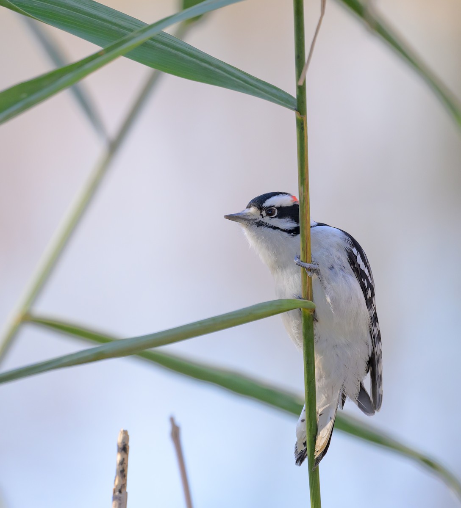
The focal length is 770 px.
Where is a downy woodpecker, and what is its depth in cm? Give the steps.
Position in the image: (331, 307)
Opposite edges: (285, 194), (366, 413)
Apparent size = √((366 − 285)² + (413 − 194)²) = 233 px
Physical size ≈ 12.8 cm
Depth = focal length × physical size ÷ apparent size = 770 × 12.8 ÷ 233 = 42.3 cm
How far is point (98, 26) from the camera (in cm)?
25.4
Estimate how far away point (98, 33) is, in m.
0.255
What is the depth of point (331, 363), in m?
0.424
